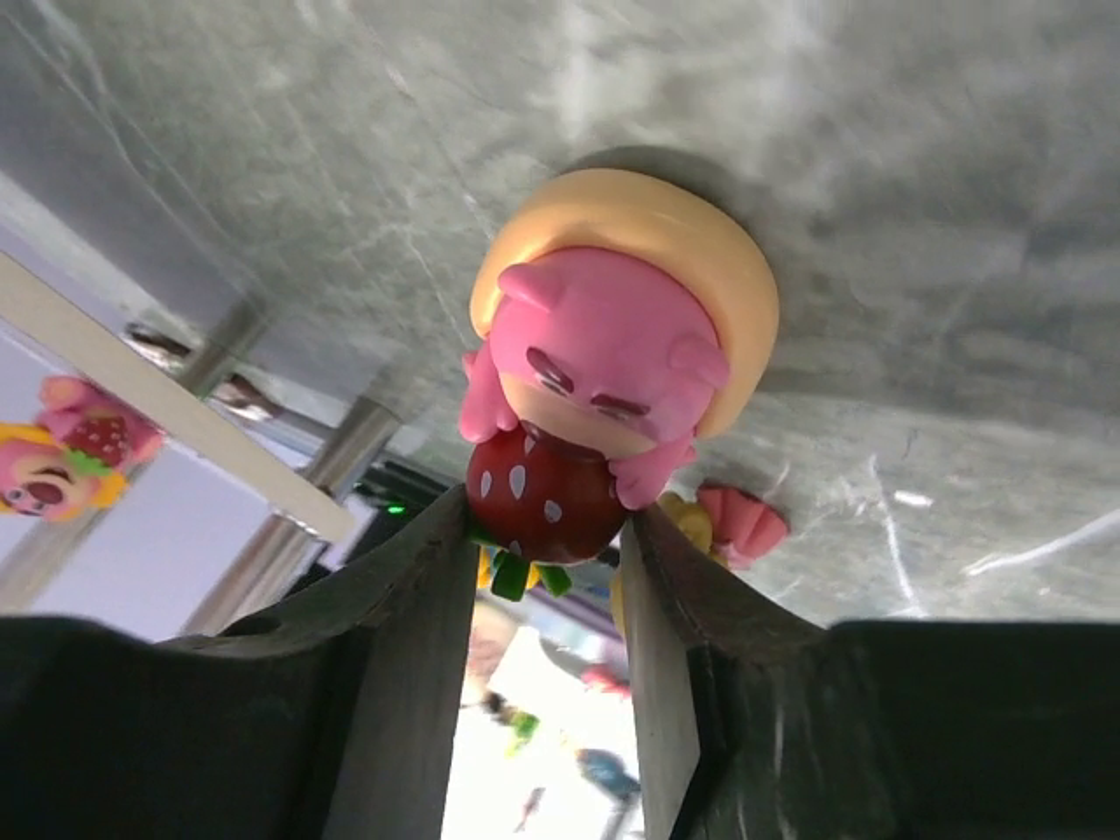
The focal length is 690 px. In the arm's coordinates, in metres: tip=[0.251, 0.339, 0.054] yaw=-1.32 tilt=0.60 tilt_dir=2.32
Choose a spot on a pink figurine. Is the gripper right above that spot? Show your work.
Pink figurine: at (604, 359)
Where the gripper would land: (548, 501)
Gap right in the image ≈ 0.006 m
Gap up in the image ≈ 0.052 m
Image right, in the arm's axes = (cos(yaw), sin(yaw)) = (cos(-1.32), sin(-1.32)) = (0.248, -0.969)
Image up, in the arm's axes = (-sin(yaw), cos(yaw)) = (0.969, 0.248)
Move = gap right × image right + gap up × image up = 0.006 × (0.248, -0.969) + 0.052 × (0.969, 0.248) = (0.052, 0.007) m
Goal = tip + move = (0.251, 0.339) + (0.052, 0.007) = (0.303, 0.346) m
Length of the move = √(0.052² + 0.007²) = 0.052 m
Lined up (within 0.02 m)? 0.052 ≥ 0.02, so no
